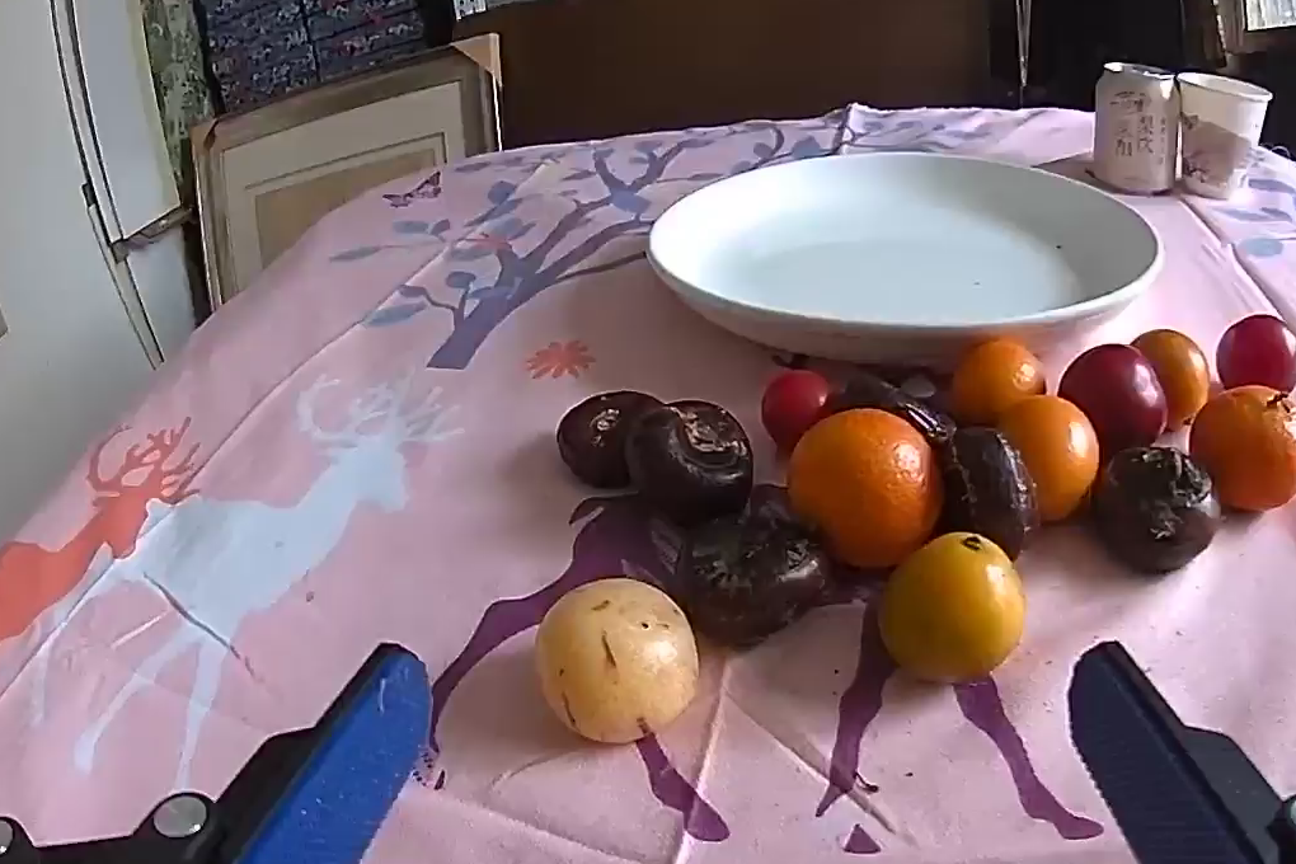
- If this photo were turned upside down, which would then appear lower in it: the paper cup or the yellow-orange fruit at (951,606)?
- The paper cup
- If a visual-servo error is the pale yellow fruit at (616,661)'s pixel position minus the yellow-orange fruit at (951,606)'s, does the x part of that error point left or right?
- Left
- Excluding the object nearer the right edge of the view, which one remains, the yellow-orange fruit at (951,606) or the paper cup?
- The yellow-orange fruit
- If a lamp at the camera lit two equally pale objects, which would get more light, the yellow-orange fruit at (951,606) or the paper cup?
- The yellow-orange fruit
